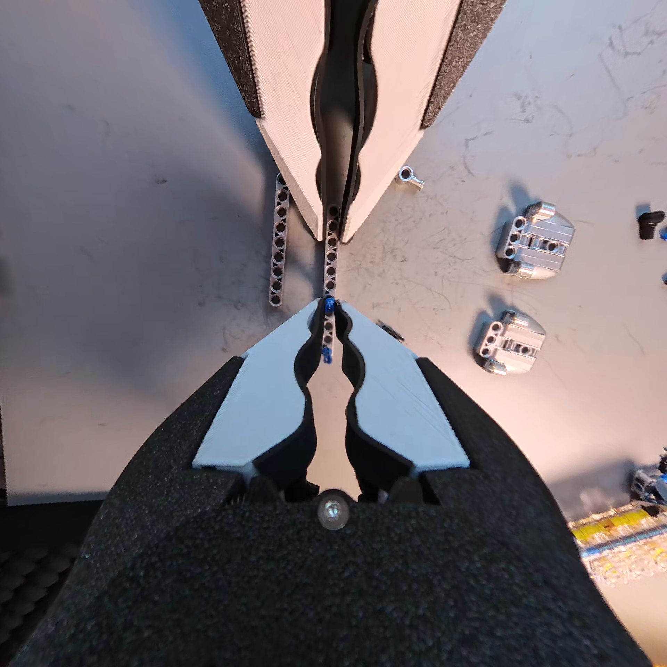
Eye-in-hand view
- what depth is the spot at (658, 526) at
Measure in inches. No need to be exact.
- Approx. 7 in
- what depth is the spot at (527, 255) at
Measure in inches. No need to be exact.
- Approx. 6 in
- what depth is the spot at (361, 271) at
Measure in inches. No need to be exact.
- Approx. 7 in
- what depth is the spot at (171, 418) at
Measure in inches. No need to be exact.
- Approx. 3 in
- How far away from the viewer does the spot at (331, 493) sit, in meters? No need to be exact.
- Approx. 0.06 m
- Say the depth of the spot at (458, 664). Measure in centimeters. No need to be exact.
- Approx. 4 cm
